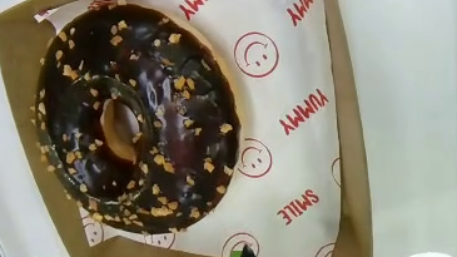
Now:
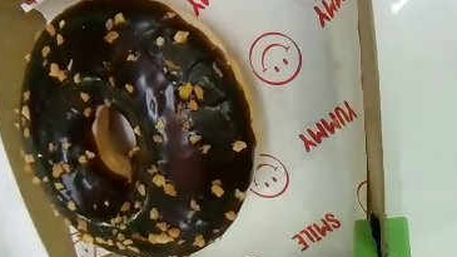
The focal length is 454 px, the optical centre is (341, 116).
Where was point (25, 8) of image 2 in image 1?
[38, 18]
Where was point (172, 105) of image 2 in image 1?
[168, 96]
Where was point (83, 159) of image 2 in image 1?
[92, 147]
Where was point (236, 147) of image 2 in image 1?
[223, 129]
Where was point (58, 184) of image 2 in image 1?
[71, 170]
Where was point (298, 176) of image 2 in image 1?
[280, 156]
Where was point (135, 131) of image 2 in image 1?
[138, 118]
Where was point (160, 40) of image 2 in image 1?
[157, 42]
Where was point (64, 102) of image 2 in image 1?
[76, 97]
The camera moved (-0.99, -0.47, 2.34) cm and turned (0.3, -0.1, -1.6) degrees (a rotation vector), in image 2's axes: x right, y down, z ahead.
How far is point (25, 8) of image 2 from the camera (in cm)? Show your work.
In image 1: (38, 18)
Lens distortion: too large to triangulate
Depth ≈ 14.4 cm
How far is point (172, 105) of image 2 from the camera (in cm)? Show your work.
In image 1: (168, 96)
Lens distortion: too large to triangulate
Depth ≈ 12.3 cm
